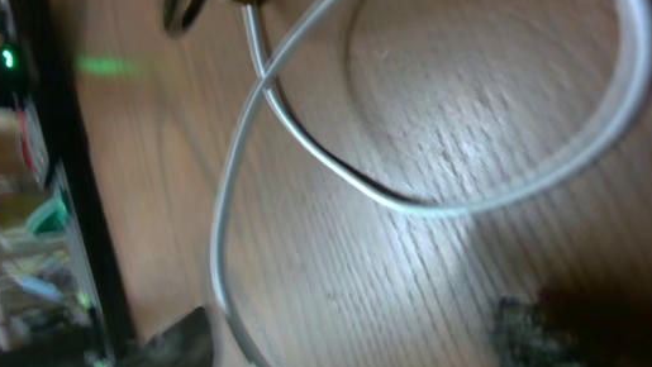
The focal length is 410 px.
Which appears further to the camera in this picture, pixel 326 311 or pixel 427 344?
pixel 326 311

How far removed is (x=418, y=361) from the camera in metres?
0.124

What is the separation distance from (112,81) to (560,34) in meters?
0.294

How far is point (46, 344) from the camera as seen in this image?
326 millimetres

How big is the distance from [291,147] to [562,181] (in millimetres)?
95

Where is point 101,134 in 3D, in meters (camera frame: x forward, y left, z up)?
(0.330, 0.176, 0.038)

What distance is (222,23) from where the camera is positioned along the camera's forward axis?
181 millimetres

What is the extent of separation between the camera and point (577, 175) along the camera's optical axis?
0.282 feet

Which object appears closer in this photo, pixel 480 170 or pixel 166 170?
pixel 480 170

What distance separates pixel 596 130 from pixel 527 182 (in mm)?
18

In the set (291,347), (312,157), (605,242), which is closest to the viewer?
(605,242)

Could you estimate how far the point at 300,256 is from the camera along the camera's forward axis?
0.161m

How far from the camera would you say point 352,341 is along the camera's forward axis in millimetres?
145

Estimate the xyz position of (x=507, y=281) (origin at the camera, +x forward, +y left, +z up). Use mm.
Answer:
(101, -46, -25)

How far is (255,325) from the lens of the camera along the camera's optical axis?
0.637 feet

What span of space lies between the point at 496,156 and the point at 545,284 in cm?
3.2

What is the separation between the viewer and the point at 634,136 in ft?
0.255

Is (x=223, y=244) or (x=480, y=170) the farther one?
(x=223, y=244)

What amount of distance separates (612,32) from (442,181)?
0.164 ft

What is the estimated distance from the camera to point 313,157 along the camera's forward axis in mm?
149

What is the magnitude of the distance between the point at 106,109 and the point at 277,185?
0.692 ft

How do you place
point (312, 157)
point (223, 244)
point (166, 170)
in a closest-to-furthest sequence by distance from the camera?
point (312, 157), point (223, 244), point (166, 170)

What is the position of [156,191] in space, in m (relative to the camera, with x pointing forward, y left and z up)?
(0.263, 0.106, -0.005)
